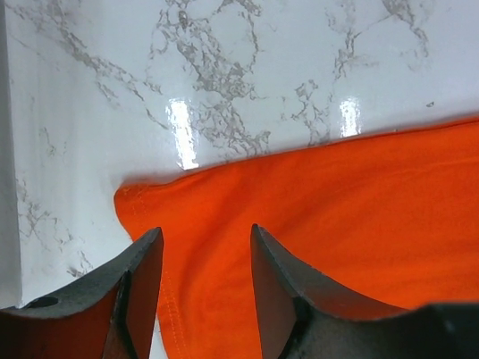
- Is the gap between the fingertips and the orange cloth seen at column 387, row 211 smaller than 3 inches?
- No.
